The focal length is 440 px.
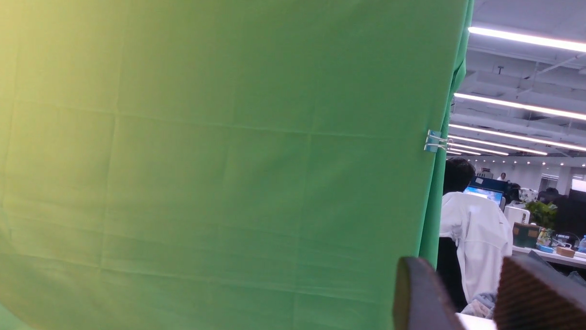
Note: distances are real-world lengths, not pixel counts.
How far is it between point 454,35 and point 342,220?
321 mm

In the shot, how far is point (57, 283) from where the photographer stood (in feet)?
2.403

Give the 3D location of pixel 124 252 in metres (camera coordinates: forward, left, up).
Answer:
(0.716, 0.272, -0.141)

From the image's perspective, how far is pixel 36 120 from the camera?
710 millimetres

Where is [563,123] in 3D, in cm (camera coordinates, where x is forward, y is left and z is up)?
(658.0, -411.1, 62.5)

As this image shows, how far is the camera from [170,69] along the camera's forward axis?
2.238 feet

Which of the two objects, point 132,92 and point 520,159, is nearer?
point 132,92

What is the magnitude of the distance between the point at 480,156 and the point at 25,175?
22.837ft

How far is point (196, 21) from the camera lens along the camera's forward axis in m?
0.671

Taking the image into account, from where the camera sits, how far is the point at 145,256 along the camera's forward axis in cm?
71.4

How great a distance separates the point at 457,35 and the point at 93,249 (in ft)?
2.151

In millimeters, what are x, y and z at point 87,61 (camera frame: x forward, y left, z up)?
(693, 316, 159)

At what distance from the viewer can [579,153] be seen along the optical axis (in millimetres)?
6484

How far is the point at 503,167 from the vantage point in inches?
266.51

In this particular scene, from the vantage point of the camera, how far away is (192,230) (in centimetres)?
70.3

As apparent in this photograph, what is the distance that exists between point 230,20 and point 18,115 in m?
0.372

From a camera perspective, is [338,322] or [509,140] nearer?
[338,322]

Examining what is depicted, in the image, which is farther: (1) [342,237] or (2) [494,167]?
(2) [494,167]

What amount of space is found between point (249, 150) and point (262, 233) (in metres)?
0.133

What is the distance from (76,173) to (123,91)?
15.2 cm

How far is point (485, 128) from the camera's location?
22.173 feet
